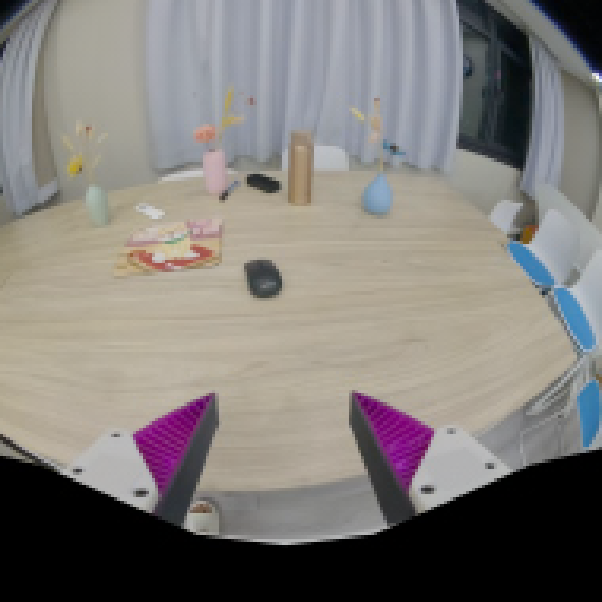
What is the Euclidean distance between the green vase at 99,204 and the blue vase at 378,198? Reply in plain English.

The estimated distance from the blue vase at 378,198 to the green vase at 99,204 is 31.1 in.

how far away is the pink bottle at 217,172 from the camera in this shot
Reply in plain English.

The camera is separated from the pink bottle at 217,172 by 28.7 in.

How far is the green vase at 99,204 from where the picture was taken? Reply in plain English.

Relative to the camera, the green vase at 99,204 sits at a depth of 23.5 in.

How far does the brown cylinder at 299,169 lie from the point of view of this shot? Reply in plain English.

In this image, the depth of the brown cylinder at 299,169 is roughly 27.0 in.

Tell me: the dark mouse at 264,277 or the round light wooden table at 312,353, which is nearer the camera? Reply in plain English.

Between the dark mouse at 264,277 and the round light wooden table at 312,353, the one closer to the camera is the round light wooden table.

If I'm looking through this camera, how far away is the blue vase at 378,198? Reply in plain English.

Relative to the camera, the blue vase at 378,198 sits at a depth of 27.4 in.

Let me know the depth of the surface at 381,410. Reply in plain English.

Relative to the camera, the surface at 381,410 sits at a depth of 5.2 in.

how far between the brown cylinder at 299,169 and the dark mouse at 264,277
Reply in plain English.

The brown cylinder at 299,169 and the dark mouse at 264,277 sit about 14.8 in from each other.

